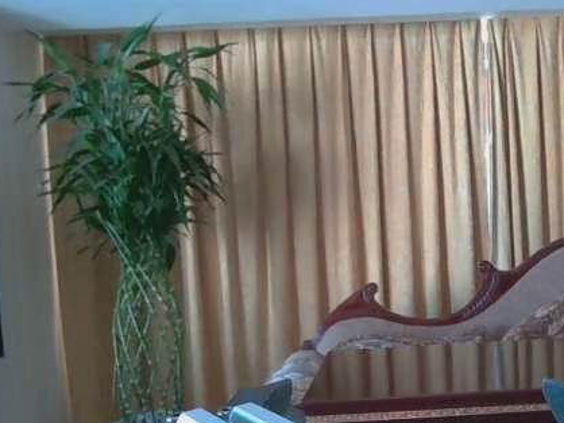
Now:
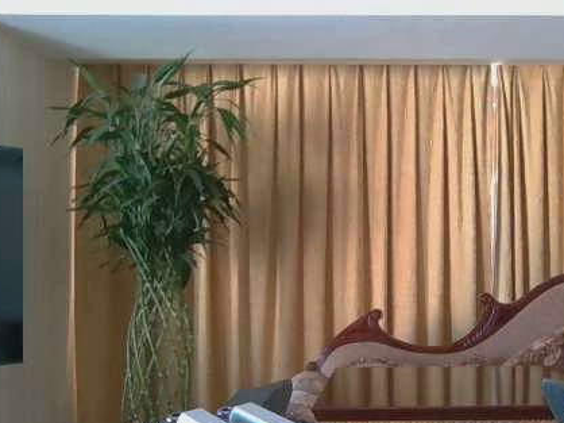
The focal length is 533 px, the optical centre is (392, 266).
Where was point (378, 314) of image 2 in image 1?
[374, 288]
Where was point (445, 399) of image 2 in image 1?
[447, 381]
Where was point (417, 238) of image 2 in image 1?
[411, 206]
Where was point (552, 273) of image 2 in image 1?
[552, 237]
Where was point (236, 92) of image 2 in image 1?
[213, 60]
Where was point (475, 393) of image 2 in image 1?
[477, 375]
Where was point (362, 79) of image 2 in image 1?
[345, 40]
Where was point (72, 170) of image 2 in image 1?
[43, 151]
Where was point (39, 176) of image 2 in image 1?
[8, 159]
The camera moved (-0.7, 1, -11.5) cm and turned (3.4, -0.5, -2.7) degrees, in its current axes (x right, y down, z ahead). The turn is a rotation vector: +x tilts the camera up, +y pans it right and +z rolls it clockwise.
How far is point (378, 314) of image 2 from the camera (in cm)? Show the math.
In image 1: (374, 288)
Lens distortion: small
Without the rotation = (374, 288) rotated by (-3.4, 0.5, 2.7) degrees = (377, 319)
Parallax in y = 319 - 314 = 5 px, too small to triangulate
Estimated depth ~ 268.7 cm
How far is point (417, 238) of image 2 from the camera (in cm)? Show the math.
In image 1: (411, 206)
Lens distortion: small
Without the rotation = (411, 206) rotated by (-3.4, 0.5, 2.7) degrees = (418, 239)
Parallax in x = 418 - 417 = 1 px, too small to triangulate
Estimated depth ~ 322.7 cm
